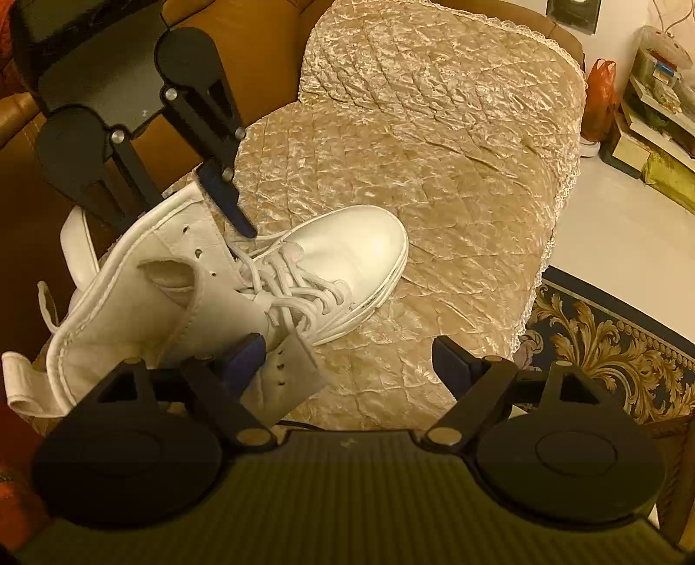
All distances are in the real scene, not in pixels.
**Question:** The spot at 505,506 and the spot at 151,134: distance? Round it.
**Answer:** 0.58 metres

**Question:** Guess how far the spot at 590,169 is from the lens. Round it.
**Answer:** 1.04 metres

**Question:** Which object has the greater depth, the spot at 505,506 or the spot at 364,412?
**Answer:** The spot at 364,412

